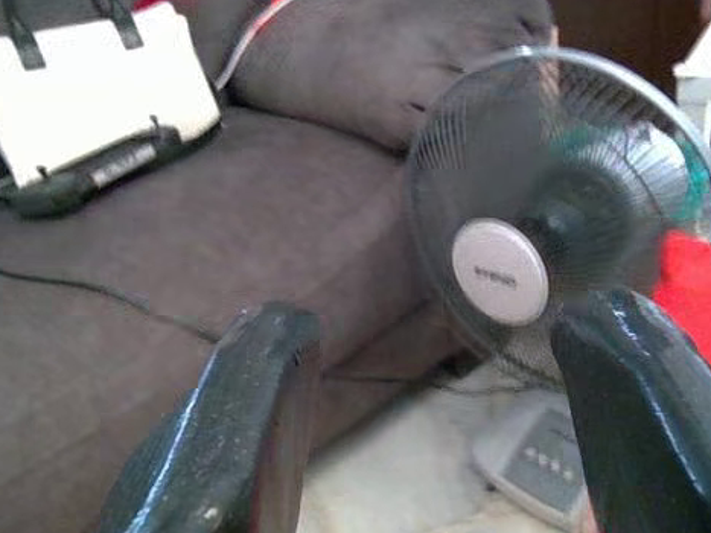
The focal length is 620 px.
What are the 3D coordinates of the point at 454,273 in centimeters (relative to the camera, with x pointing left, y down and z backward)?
(-9.4, 0.7, -58.4)

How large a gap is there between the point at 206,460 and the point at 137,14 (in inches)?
36.26

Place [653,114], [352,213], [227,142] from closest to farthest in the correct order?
[653,114], [352,213], [227,142]

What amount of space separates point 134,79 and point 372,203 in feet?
1.254

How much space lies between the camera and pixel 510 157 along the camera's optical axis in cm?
53.2

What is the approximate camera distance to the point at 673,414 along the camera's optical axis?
6.4 centimetres

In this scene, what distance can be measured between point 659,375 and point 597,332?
16mm

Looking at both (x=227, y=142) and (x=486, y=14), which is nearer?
(x=486, y=14)

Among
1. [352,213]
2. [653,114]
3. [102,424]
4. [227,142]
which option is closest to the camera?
[653,114]

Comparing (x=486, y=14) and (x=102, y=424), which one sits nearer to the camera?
(x=102, y=424)

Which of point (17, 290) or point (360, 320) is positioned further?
point (360, 320)

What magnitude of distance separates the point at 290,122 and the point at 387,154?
186 mm

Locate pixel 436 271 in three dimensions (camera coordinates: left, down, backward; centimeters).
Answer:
(-8.0, 0.5, -61.5)

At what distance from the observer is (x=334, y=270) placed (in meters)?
0.681

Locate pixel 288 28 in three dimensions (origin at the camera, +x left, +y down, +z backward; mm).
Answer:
(96, -345, -918)

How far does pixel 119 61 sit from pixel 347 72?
31.1 centimetres

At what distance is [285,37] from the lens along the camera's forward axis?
35.93 inches

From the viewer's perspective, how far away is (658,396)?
2.62 inches

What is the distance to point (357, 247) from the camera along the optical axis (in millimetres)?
691

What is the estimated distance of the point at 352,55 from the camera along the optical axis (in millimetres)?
772

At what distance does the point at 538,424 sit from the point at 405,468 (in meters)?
0.196

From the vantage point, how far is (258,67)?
946mm

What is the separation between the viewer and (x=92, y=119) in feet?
2.680
